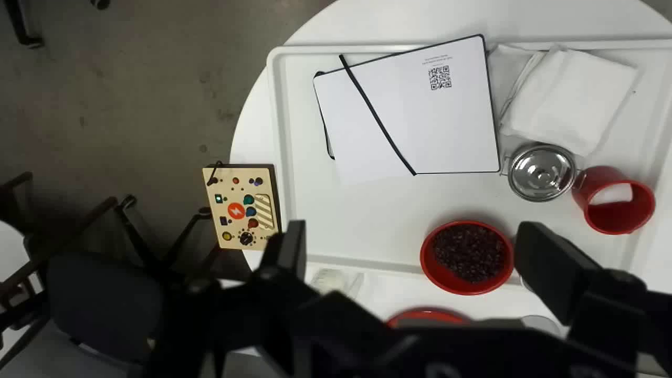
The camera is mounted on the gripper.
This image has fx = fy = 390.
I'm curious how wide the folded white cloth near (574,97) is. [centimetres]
14.9 centimetres
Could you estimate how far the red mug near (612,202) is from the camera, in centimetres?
65.3 centimetres
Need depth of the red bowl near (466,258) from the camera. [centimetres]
74.7 centimetres
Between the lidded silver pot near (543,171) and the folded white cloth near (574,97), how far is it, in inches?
5.0 inches
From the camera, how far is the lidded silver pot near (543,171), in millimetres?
654 millimetres
